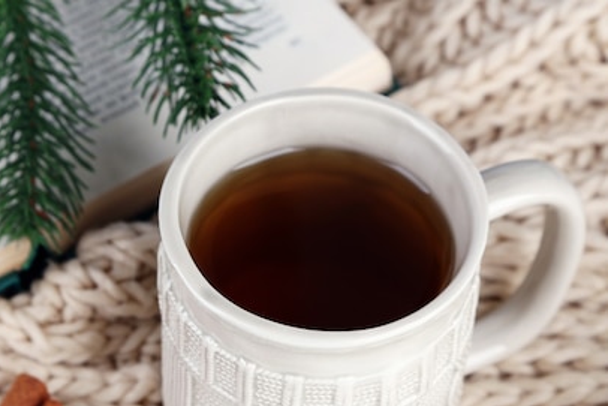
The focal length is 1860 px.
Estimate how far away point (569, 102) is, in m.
0.618
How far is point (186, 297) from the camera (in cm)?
48.1
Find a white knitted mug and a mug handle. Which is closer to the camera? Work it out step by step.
White knitted mug: at (351, 382), depth ~ 47.5 cm
Mug handle: at (544, 264), depth ~ 53.7 cm
Depths: 47.5 < 53.7
Closer to the camera: white knitted mug
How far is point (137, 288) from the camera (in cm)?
59.0
